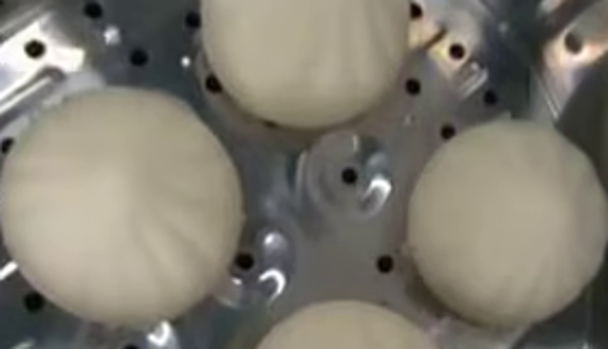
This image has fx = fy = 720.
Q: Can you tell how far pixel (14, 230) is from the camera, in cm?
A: Its depth is about 21.2 centimetres.
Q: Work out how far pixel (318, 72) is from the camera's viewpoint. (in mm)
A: That's 239 millimetres.
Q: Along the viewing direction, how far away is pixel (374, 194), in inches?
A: Depth: 10.8 inches.
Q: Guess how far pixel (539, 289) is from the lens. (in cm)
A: Its depth is about 23.4 centimetres.
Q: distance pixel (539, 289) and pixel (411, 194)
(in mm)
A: About 64 millimetres, straight-line.
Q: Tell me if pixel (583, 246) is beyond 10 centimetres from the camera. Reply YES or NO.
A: YES
